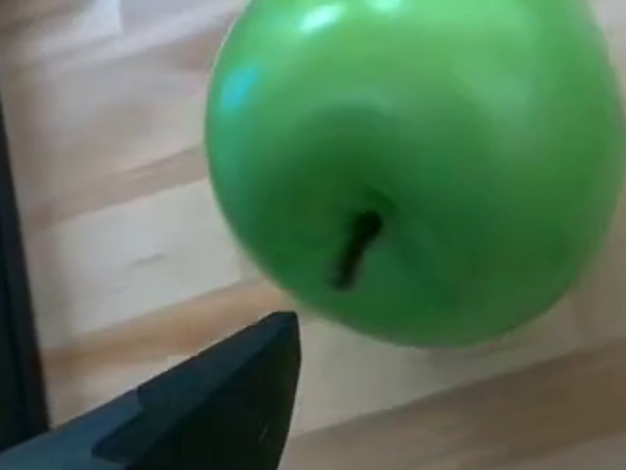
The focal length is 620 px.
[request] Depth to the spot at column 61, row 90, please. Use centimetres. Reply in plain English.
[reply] From where the picture was taken, the spot at column 61, row 90 is about 24.1 centimetres away.
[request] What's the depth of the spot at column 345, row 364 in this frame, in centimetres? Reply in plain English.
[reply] The depth of the spot at column 345, row 364 is 18.4 centimetres.
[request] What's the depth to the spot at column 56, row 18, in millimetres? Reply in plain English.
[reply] The spot at column 56, row 18 has a depth from the camera of 250 millimetres.
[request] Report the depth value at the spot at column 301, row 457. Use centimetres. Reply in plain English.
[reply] In this image, the depth of the spot at column 301, row 457 is roughly 18.2 centimetres.
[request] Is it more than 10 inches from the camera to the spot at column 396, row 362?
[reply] no
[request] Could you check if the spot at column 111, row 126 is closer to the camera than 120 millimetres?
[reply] no
